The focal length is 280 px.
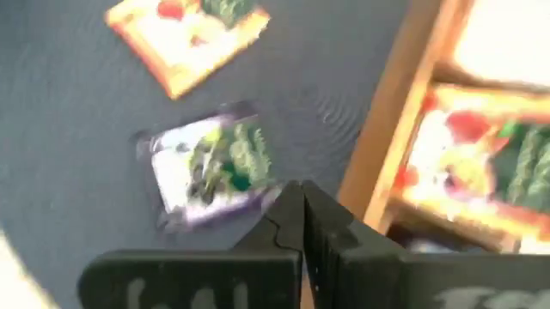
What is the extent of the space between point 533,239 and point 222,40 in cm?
18.9

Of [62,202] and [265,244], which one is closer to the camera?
[265,244]

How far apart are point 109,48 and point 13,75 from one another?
0.057 m

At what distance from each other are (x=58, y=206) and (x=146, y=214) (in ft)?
0.163

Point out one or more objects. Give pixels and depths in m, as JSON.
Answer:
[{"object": "dark sachet", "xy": [211, 167], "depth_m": 0.168}]

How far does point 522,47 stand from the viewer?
5.91 inches

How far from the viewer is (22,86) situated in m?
0.164

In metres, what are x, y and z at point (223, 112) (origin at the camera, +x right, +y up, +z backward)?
(-0.032, 0.025, -0.175)

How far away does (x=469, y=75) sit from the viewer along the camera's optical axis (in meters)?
0.147

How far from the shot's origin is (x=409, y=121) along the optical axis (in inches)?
5.44

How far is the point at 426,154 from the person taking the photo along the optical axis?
0.147 meters

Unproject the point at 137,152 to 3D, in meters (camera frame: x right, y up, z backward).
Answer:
(-0.082, 0.000, -0.166)

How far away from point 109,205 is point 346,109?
158 millimetres

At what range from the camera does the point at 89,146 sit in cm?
16.4

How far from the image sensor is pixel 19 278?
0.508ft

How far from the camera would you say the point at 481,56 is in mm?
158

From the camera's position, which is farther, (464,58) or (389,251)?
(464,58)

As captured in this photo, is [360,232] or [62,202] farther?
[62,202]
